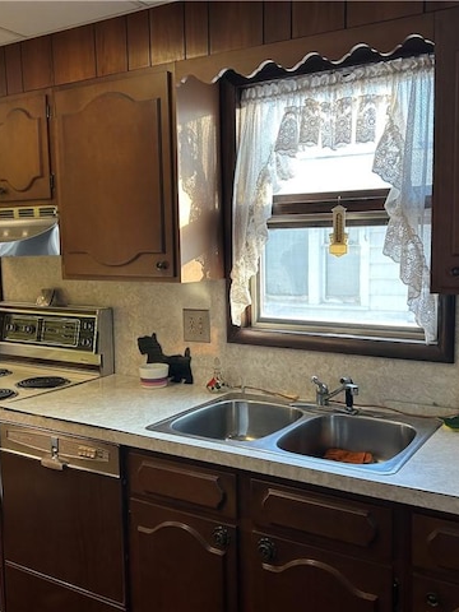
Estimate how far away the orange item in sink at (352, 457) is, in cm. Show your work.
Edges: (324, 454), (374, 460)
Real span ≈ 17.0 cm
Span in the image = √((374 - 324)² + (460 - 454)²) = 50 px
Focal length ≈ 600 px
Distance from the camera = focal length · real span / span in the image = 600 · 17.0 / 50 = 204.0 cm
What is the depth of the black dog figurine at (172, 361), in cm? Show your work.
Edges: (137, 346), (191, 369)
Real span ≈ 25.6 cm
Span in the image = √((191 - 137)² + (369 - 346)²) = 59 px
Distance from the camera = focal length · real span / span in the image = 600 · 25.6 / 59 = 260.3 cm
